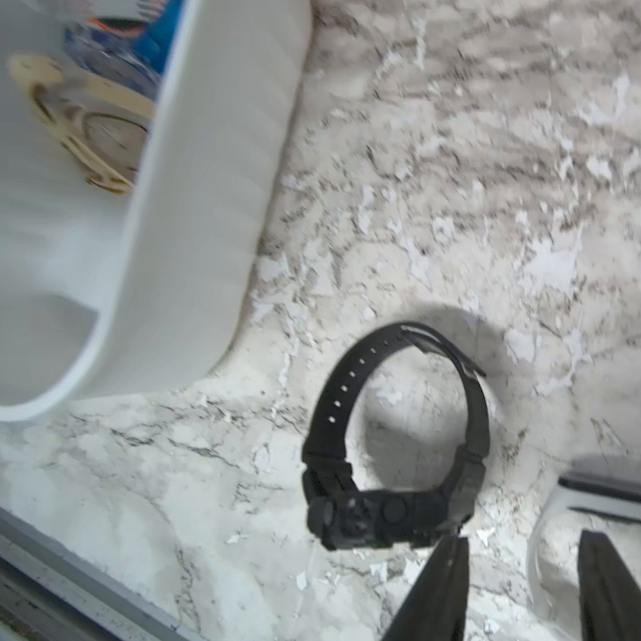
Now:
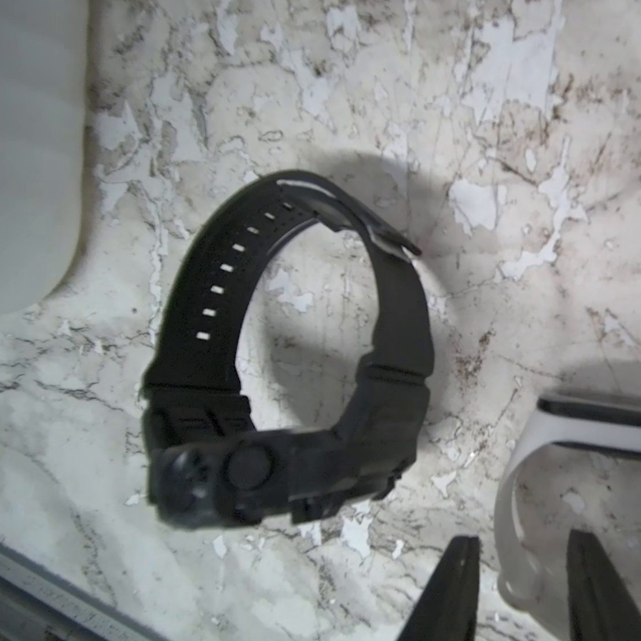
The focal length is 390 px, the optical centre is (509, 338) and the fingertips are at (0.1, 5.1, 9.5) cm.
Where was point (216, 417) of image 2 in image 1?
[338, 477]
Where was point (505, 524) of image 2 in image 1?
[530, 569]
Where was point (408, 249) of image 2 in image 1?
[477, 372]
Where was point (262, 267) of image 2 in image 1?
[370, 372]
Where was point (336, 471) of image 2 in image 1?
[439, 516]
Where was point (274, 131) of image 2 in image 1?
[388, 284]
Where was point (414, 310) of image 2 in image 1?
[481, 413]
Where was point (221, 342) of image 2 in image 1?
[340, 424]
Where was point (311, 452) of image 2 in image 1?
[426, 503]
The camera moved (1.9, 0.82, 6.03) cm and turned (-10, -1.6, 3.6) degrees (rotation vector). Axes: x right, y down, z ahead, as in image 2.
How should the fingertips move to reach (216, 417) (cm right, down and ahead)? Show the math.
Same point in image 1: (338, 477)
Lens distortion: small
With the camera's turn undone = (338, 477) rotated by (10, 1.6, -3.6) degrees = (365, 412)
Disparity in x = 365 - 216 = 149 px
Pixels from centre = 365 - 509 = -144 px
Depth = (focal length * move right - pixels from centre * move ahead) / disparity = (390 * 1.9 - (-144) * 6.03) / 149 = (741 - (-868.32)) / 149 = 1609.32 / 149 = 10.8 cm
Right of the camera ≈ -8.2 cm
Down from the camera ≈ 2.0 cm
Offset = (right, down, depth) - fingertips = (-8.2, 2.0, 10.8) - (0.1, 5.1, 9.5) = (-8.3, -3.1, 1.3) cm
Between the fingers? no
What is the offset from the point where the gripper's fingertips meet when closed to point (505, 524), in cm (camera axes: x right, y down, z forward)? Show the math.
Same point in image 1: (530, 569)
Lens distortion: small
With the camera's turn undone = (530, 569) rotated by (10, 1.6, -3.6) degrees = (550, 483)
Disparity in x = 550 - 505 = 45 px
Pixels from centre = 550 - 509 = 41 px
Depth = (focal length * move right - pixels from centre * move ahead) / disparity = (390 * 1.9 - 41 * 6.03) / 45 = (741 - 247.23) / 45 = 493.77 / 45 = 11.0 cm
Right of the camera ≈ -0.1 cm
Down from the camera ≈ 4.9 cm
Offset = (right, down, depth) - fingertips = (-0.1, 4.9, 11.0) - (0.1, 5.1, 9.5) = (-0.2, -0.2, 1.5) cm
Between the fingers? maybe
